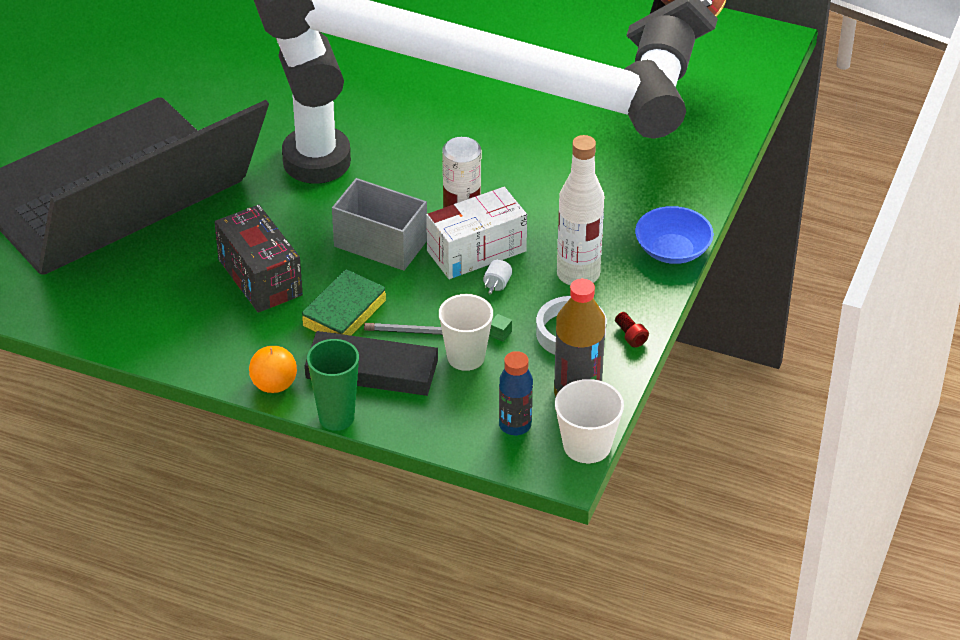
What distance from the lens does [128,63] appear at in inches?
137.29

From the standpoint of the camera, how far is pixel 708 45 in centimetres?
352.2

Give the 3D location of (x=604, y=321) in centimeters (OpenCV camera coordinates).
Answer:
(15.7, 0.2, 290.0)

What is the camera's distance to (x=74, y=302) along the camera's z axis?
3114mm

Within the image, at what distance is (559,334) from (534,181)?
0.45 m

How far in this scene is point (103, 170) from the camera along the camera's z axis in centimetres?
329.0

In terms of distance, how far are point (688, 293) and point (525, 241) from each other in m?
0.24

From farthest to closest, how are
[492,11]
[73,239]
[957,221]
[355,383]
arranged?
[492,11], [957,221], [73,239], [355,383]

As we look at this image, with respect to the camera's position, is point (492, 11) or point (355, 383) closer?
point (355, 383)

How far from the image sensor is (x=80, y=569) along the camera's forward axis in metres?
3.74

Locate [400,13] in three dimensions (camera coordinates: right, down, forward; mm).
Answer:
(-107, -414, 3101)

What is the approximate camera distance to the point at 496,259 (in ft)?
10.40

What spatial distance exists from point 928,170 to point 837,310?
4.758 feet

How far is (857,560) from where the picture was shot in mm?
3257

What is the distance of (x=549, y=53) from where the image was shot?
10.237 ft

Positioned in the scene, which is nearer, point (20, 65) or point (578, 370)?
point (578, 370)

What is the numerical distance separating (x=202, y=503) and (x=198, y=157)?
897mm
